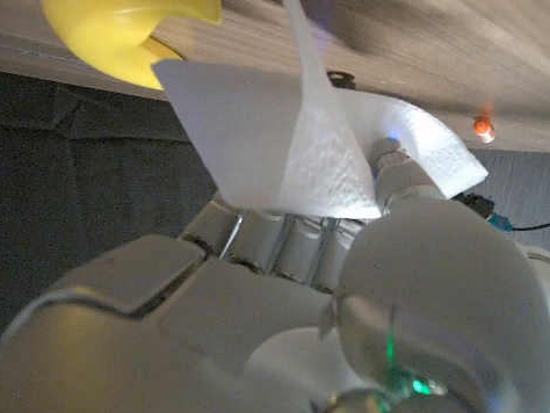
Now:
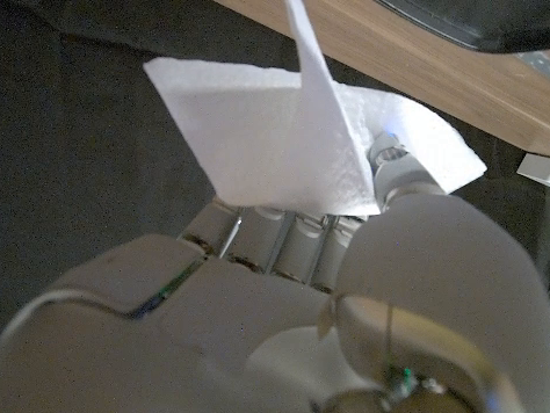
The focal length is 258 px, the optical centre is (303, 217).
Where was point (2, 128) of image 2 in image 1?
[35, 205]
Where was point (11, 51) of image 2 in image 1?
[39, 156]
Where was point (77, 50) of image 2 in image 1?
[83, 146]
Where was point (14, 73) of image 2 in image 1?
[42, 169]
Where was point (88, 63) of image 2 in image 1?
[91, 152]
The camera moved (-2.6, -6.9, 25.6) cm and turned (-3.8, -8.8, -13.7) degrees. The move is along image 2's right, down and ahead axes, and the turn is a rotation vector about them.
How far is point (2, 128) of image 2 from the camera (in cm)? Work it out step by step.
Same point in image 1: (35, 205)
Lens distortion: small, but non-square pixels can throw off triangulation
Depth by eye ≈ 37.0 cm
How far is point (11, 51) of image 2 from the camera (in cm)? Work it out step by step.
Same point in image 1: (39, 156)
Lens distortion: small, but non-square pixels can throw off triangulation
Depth by eye ≈ 34.2 cm
